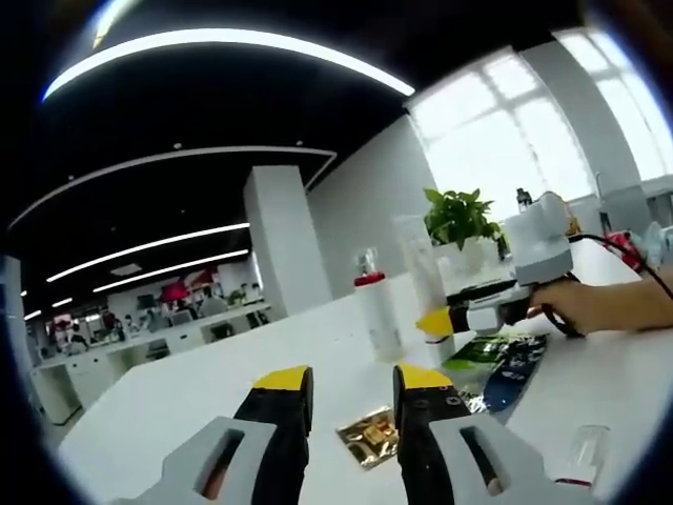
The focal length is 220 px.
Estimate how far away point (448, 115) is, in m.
1.918
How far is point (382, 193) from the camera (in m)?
2.897
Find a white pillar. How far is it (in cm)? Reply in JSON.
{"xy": [286, 247], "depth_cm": 280.9}
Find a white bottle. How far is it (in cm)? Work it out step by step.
Position in the image: (372, 295)
Endpoints: (360, 309), (390, 303)
Span in pixels = √((390 − 360)² + (309 − 303)²) = 31 px
Real span ≈ 4.6 cm
Distance from the camera = focal length × real span / span in pixels = 220 × 4.6 / 31 = 32.6 cm
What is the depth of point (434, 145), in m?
2.175
